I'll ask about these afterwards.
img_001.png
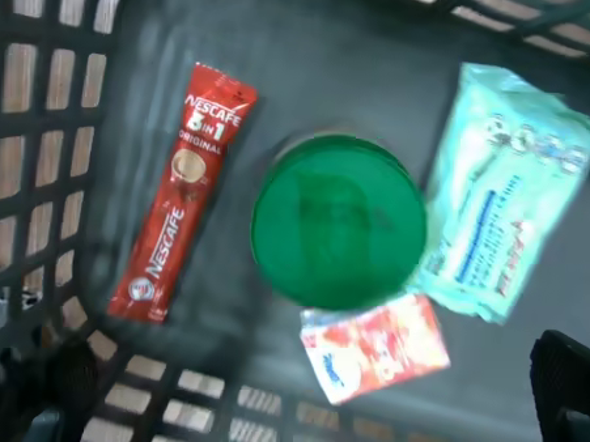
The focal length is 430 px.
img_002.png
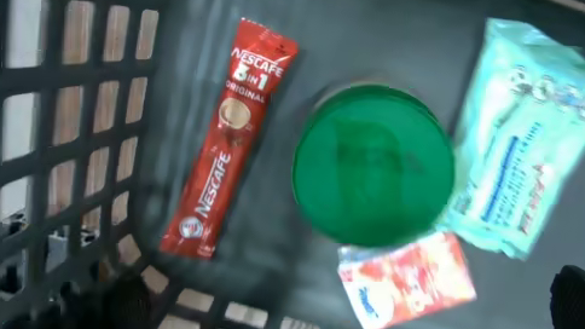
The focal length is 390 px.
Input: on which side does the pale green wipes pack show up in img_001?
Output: right
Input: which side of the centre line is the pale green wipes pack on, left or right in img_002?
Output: right
